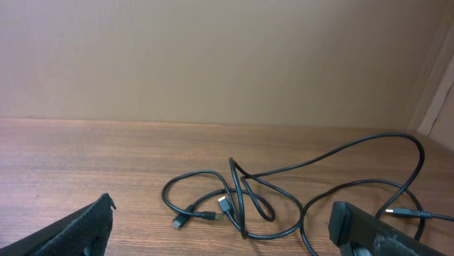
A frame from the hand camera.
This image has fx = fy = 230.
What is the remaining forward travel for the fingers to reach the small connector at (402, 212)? 18.7 centimetres
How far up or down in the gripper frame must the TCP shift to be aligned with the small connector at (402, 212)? down by 18.6 centimetres
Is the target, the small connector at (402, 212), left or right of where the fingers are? right
